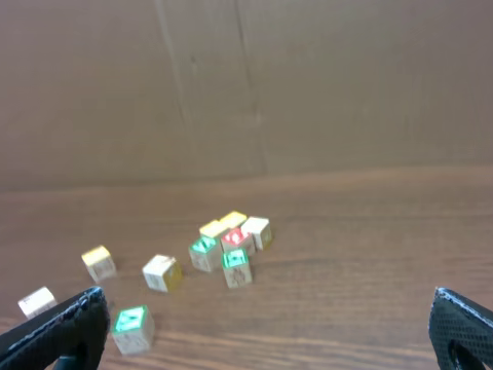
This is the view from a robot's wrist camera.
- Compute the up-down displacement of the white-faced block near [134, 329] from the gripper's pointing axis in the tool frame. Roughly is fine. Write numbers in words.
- down nineteen centimetres
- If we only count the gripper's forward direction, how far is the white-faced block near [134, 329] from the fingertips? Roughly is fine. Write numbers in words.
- sixteen centimetres
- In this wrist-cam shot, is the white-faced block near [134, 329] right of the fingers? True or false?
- false
